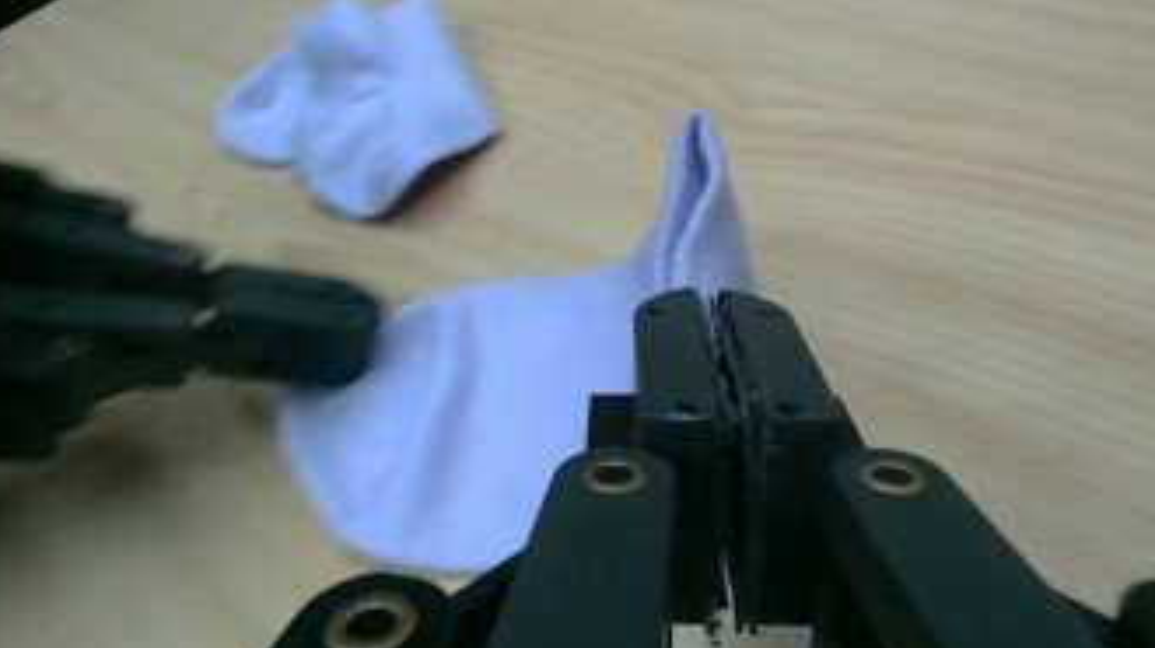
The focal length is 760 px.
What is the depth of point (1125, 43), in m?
0.225
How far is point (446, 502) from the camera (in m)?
0.172
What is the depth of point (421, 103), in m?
0.254
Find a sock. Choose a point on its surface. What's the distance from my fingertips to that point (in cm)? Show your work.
Where the fingertips would meet: at (699, 348), depth ≈ 11.2 cm
Sock: at (358, 106), depth ≈ 26.7 cm
Forward = object depth - fingertip depth = 26.7 - 11.2 = 15.5 cm
Right of the fingertips ≈ -10.7 cm
Down from the fingertips ≈ -7.6 cm
Distance = sqrt(forward^2 + right^2 + down^2) = sqrt(15.5^2 + (-10.7)^2 + (-7.6)^2) = 20.3 cm
